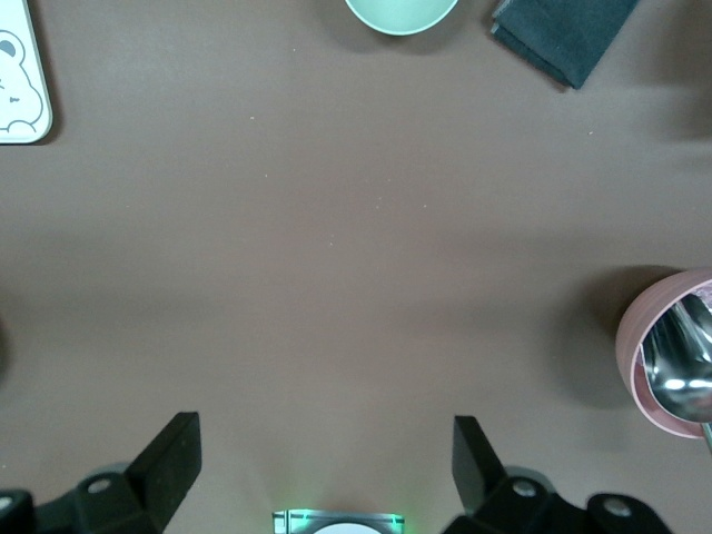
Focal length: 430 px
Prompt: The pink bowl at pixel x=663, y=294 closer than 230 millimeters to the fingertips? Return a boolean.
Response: False

